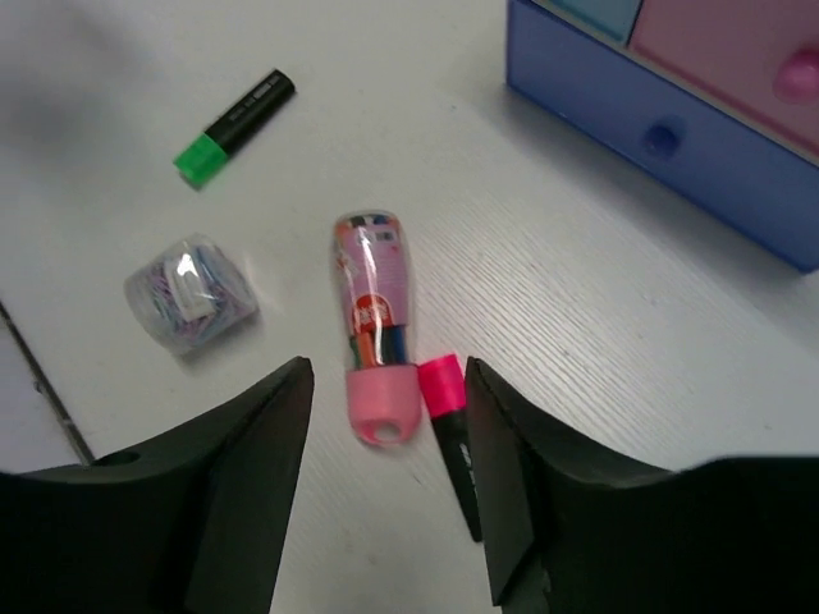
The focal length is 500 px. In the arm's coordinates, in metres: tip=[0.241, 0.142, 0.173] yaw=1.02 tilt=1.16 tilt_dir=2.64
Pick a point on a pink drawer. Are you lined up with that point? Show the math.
Pink drawer: at (749, 51)
Going straight down, the gripper lands at: (431, 411)
Error right in the picture ≈ 0.147 m
Error up in the picture ≈ 0.144 m
Picture right, in the arm's axes = (cos(yaw), sin(yaw)) = (cos(1.02), sin(1.02)) = (0.523, 0.852)
Picture up, in the arm's axes = (-sin(yaw), cos(yaw)) = (-0.852, 0.523)
Move = error right · picture right + error up · picture up = 0.147 · (0.523, 0.852) + 0.144 · (-0.852, 0.523) = (-0.046, 0.201) m
Goal = tip + move = (0.241, 0.142) + (-0.046, 0.201) = (0.195, 0.343) m
Distance to move = √((-0.046)² + 0.201²) = 0.206 m
Lined up (within 0.02 m)? 0.206 ≥ 0.02, so no
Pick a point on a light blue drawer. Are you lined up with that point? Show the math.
Light blue drawer: at (612, 18)
Going straight down, the gripper lands at: (431, 411)
Error right in the picture ≈ 0.098 m
Error up in the picture ≈ 0.182 m
Picture right, in the arm's axes = (cos(yaw), sin(yaw)) = (cos(1.02), sin(1.02)) = (0.523, 0.852)
Picture up, in the arm's axes = (-sin(yaw), cos(yaw)) = (-0.852, 0.523)
Move = error right · picture right + error up · picture up = 0.098 · (0.523, 0.852) + 0.182 · (-0.852, 0.523) = (-0.104, 0.179) m
Goal = tip + move = (0.241, 0.142) + (-0.104, 0.179) = (0.137, 0.321) m
Distance to move = √((-0.104)² + 0.179²) = 0.207 m
Lined up (within 0.02 m)? 0.207 ≥ 0.02, so no
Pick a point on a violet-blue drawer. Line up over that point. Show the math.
Violet-blue drawer: at (758, 186)
Going straight down, the gripper lands at: (431, 411)
Error right in the picture ≈ 0.179 m
Error up in the picture ≈ 0.114 m
Picture right, in the arm's axes = (cos(yaw), sin(yaw)) = (cos(1.02), sin(1.02)) = (0.523, 0.852)
Picture up, in the arm's axes = (-sin(yaw), cos(yaw)) = (-0.852, 0.523)
Move = error right · picture right + error up · picture up = 0.179 · (0.523, 0.852) + 0.114 · (-0.852, 0.523) = (-0.004, 0.212) m
Goal = tip + move = (0.241, 0.142) + (-0.004, 0.212) = (0.237, 0.354) m
Distance to move = √((-0.004)² + 0.212²) = 0.212 m
Lined up before the move (within 0.02 m)? 0.212 ≥ 0.02, so no
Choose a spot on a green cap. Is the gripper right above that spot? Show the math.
Green cap: at (202, 159)
Going straight down, the gripper lands at: (431, 411)
Error right in the picture ≈ -0.164 m
Error up in the picture ≈ 0.179 m
Picture right, in the arm's axes = (cos(yaw), sin(yaw)) = (cos(1.02), sin(1.02)) = (0.523, 0.852)
Picture up, in the arm's axes = (-sin(yaw), cos(yaw)) = (-0.852, 0.523)
Move = error right · picture right + error up · picture up = -0.164 · (0.523, 0.852) + 0.179 · (-0.852, 0.523) = (-0.238, -0.046) m
Goal = tip + move = (0.241, 0.142) + (-0.238, -0.046) = (0.003, 0.096) m
Distance to move = √((-0.238)² + (-0.046)²) = 0.242 m
Lined up (within 0.02 m)? 0.242 ≥ 0.02, so no
